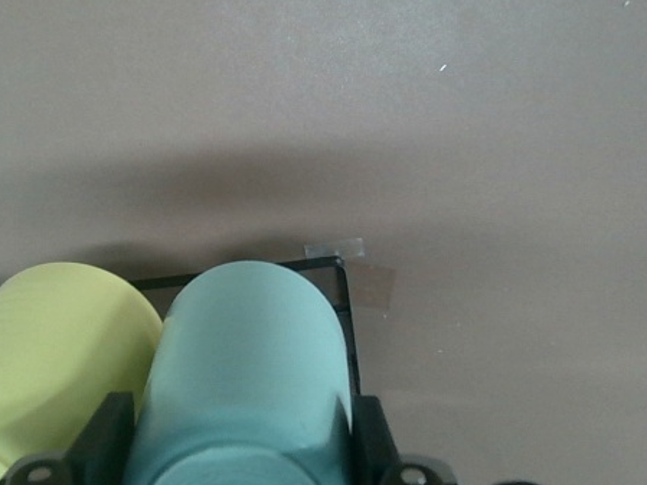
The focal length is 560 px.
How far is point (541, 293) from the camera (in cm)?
28.9
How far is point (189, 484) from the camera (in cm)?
12.0
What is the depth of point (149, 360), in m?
0.195
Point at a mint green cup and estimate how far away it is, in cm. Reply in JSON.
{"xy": [239, 461], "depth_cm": 11.9}
